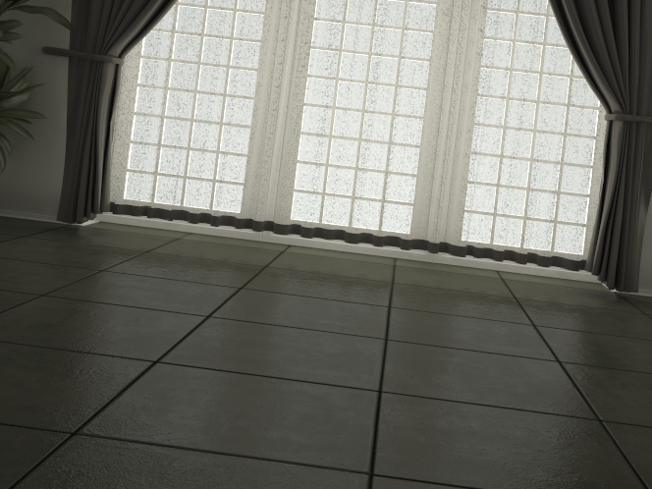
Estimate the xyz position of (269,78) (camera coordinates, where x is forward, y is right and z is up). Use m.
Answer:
(5.03, -0.33, 0.97)

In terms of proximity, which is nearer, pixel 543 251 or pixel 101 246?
pixel 101 246

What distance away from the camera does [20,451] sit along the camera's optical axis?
1.76 meters

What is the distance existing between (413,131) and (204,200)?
122 centimetres

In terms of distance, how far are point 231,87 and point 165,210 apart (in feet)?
2.51

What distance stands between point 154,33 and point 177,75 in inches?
10.2

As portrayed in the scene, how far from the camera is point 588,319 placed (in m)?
3.81

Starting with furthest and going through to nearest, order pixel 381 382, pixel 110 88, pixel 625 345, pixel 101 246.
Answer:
pixel 110 88, pixel 101 246, pixel 625 345, pixel 381 382

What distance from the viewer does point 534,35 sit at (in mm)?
4513

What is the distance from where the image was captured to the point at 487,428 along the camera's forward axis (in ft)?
7.20

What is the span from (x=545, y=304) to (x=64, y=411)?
103 inches

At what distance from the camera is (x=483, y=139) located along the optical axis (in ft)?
15.4

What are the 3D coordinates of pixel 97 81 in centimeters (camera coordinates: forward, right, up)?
(454, -120, 85)

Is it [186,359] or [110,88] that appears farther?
[110,88]

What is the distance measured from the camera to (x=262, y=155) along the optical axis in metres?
4.79

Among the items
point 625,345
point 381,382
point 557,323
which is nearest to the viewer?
point 381,382

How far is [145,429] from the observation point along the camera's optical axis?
195 centimetres

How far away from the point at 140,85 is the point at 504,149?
6.68ft

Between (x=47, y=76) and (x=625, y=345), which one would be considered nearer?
(x=625, y=345)

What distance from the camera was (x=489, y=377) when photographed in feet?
8.77

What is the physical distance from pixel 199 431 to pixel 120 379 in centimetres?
39

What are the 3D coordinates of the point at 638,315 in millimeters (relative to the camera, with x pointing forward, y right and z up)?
(4051, 1451, -329)

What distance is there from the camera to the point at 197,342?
2.72 meters
